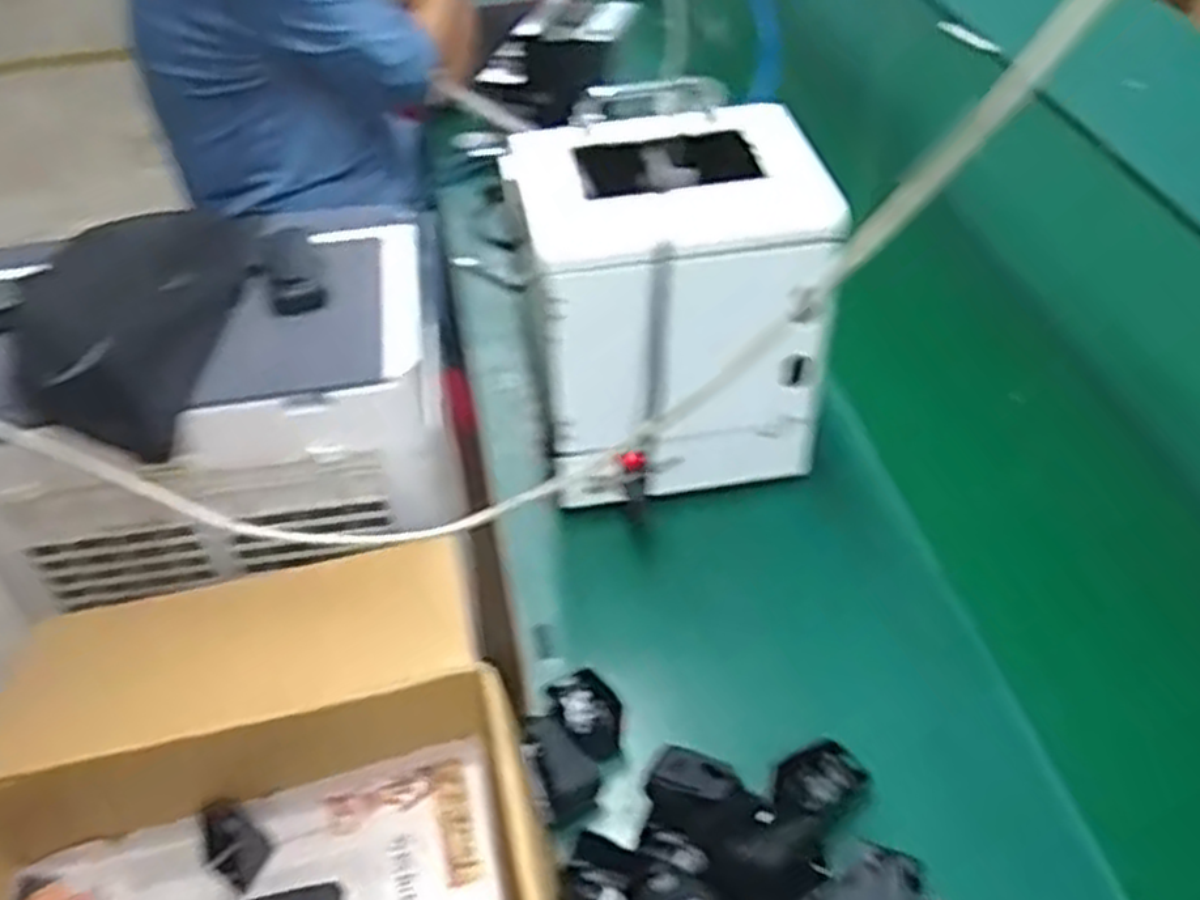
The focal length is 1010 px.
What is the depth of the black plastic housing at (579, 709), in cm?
79.9
